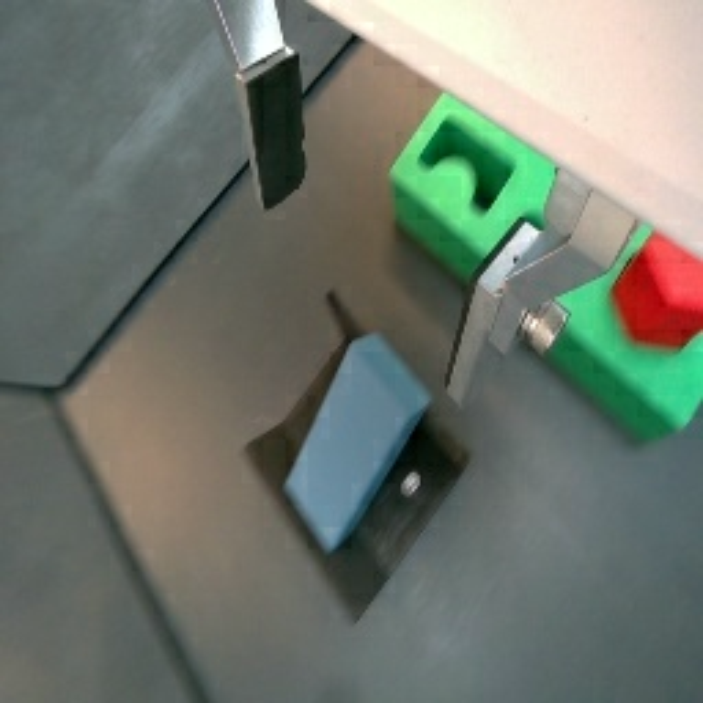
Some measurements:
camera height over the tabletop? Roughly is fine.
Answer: 33 centimetres
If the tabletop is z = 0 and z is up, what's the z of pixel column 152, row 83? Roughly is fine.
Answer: 7 centimetres
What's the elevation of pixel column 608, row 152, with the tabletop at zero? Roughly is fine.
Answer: 27 centimetres
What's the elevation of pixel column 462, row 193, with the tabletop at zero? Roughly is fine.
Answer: 5 centimetres
